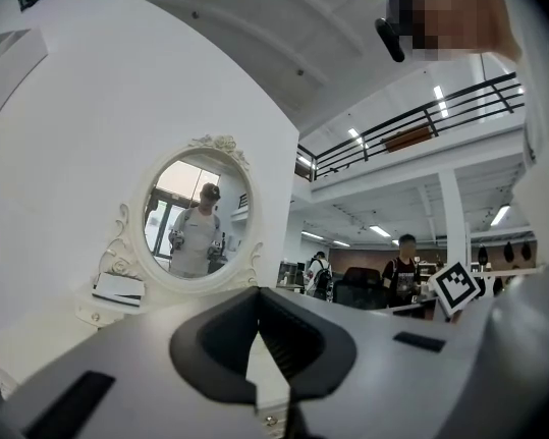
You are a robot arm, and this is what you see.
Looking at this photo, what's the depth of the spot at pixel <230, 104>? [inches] 29
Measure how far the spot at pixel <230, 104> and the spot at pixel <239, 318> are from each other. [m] 0.99
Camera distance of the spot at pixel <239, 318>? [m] 0.08
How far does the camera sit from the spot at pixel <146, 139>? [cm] 45
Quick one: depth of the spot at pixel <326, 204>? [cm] 330
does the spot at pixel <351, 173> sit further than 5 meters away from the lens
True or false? false
